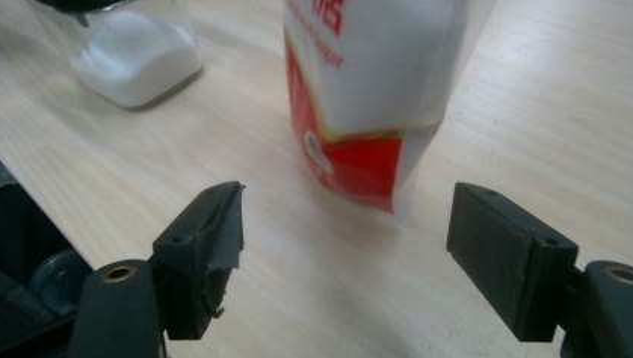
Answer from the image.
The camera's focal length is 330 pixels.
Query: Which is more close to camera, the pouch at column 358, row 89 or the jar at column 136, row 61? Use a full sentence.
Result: Weighing the pouch at column 358, row 89 against the jar at column 136, row 61 for camera distance, the nearer is the pouch.
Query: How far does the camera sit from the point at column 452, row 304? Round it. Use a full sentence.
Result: The camera is separated from the point at column 452, row 304 by 14 centimetres.
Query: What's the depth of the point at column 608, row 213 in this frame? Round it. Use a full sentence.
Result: The depth of the point at column 608, row 213 is 17 centimetres.
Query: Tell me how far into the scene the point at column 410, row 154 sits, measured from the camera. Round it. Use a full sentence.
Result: In camera coordinates, the point at column 410, row 154 has a depth of 13 centimetres.
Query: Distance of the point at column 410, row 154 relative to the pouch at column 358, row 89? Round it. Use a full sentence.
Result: The actual distance between the pouch at column 358, row 89 and the point at column 410, row 154 is close to 4 centimetres.
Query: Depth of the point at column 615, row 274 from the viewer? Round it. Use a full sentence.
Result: Looking through the camera, the point at column 615, row 274 is about 6 centimetres away.
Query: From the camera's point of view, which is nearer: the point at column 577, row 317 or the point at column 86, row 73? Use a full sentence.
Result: Of the point at column 577, row 317 and the point at column 86, row 73, the one in front from the camera's view is the point at column 577, row 317.
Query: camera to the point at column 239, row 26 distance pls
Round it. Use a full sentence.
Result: The depth at the point at column 239, row 26 is 30 centimetres.
